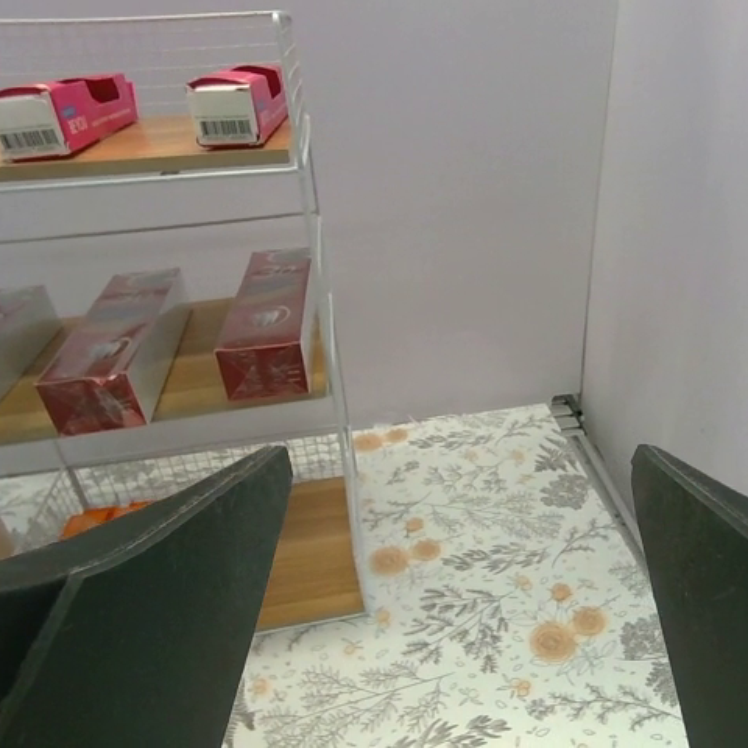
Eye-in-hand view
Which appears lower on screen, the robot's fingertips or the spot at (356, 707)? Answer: the spot at (356, 707)
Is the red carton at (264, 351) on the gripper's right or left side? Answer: left
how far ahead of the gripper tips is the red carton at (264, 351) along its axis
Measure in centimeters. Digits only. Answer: 19.1
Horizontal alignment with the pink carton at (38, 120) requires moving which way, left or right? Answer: left
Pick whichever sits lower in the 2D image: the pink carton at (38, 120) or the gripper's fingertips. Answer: the gripper's fingertips
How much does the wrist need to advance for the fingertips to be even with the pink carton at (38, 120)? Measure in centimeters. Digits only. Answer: 23.1
